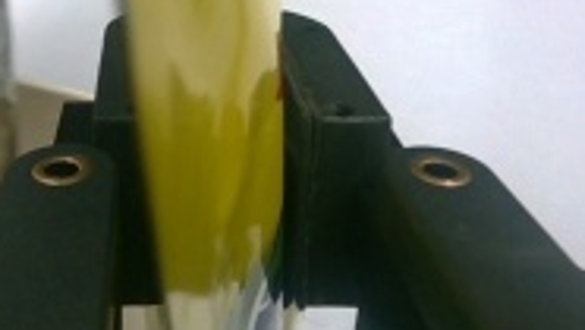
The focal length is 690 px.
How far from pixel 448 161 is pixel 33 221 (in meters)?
0.047

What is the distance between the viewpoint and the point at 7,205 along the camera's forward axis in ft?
0.225

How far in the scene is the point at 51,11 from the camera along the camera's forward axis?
345 mm

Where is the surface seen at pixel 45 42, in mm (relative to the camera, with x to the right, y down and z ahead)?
(-126, -62, 331)

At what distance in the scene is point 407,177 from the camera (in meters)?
0.080

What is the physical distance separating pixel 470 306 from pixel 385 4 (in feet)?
1.026

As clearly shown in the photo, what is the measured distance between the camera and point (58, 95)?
0.238m

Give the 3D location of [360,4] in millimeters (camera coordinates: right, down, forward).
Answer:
(34, -83, 358)

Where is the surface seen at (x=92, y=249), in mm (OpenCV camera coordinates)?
(-19, 8, 64)

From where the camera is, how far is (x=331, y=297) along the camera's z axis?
0.093m

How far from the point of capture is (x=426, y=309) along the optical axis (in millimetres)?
70

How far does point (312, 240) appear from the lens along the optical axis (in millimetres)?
90

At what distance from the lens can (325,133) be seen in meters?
0.084

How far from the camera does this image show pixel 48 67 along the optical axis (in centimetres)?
32.1

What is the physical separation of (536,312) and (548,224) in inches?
9.26

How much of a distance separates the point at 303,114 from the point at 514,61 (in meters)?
0.275
